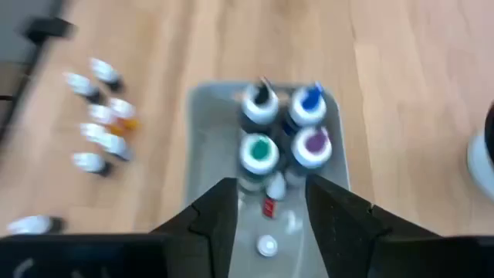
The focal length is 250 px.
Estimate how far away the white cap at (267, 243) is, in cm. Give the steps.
Actual size ≈ 1.8 cm
Edges: (267, 235), (267, 256)
Size in pixels = 256 - 235 = 21 px
Distance from the camera = focal length * actual size / size in pixels = 250 * 1.8 / 21 = 21.4 cm
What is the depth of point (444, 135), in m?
0.315
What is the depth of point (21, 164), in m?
0.273
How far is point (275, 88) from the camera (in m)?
0.231
